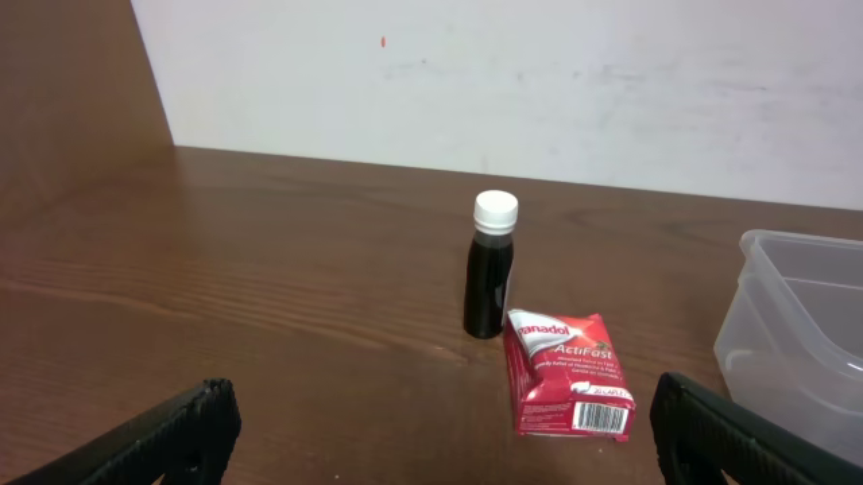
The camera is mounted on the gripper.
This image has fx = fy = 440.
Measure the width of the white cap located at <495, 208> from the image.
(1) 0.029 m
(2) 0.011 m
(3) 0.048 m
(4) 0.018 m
1

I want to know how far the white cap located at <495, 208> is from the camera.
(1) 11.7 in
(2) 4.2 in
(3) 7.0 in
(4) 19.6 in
1

